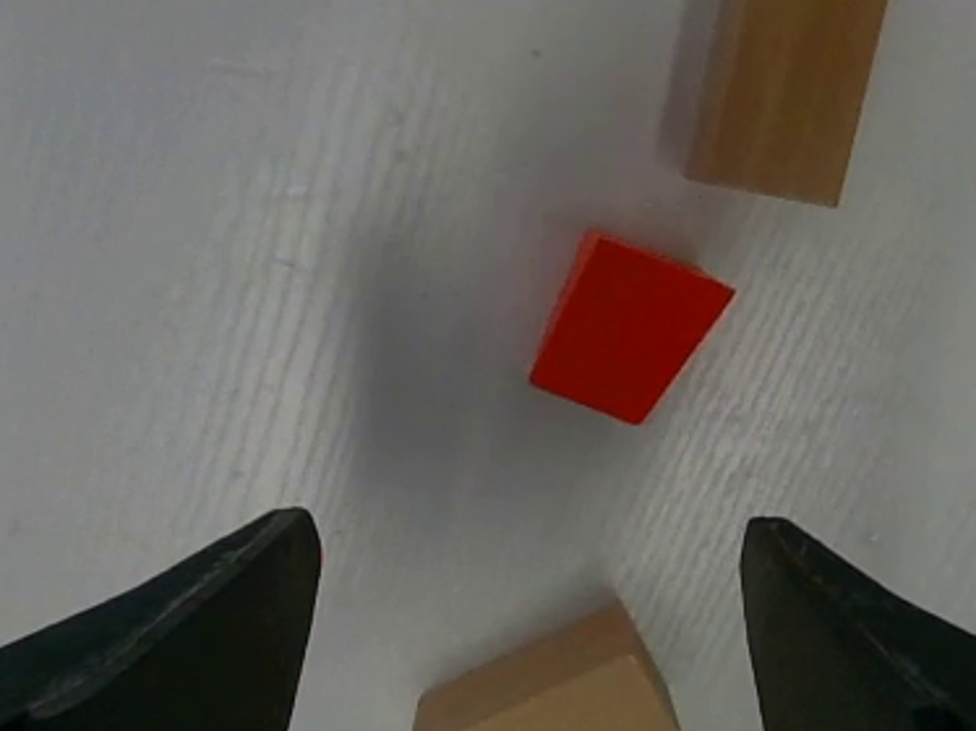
Which side of the red block @ (632,314) are the gripper jaws on in the image, right or left?
[A] left [B] right
Answer: [A] left
In the wrist camera image, which vertical direction is the tan block @ (562,716) from the red block @ (632,314)? Select down or up.
[A] up [B] down
Answer: [B] down
Would a 2.5 cm forward shift leave the gripper's fingertips beyond the red block @ (632,314)?
[A] Yes [B] No
Answer: [B] No
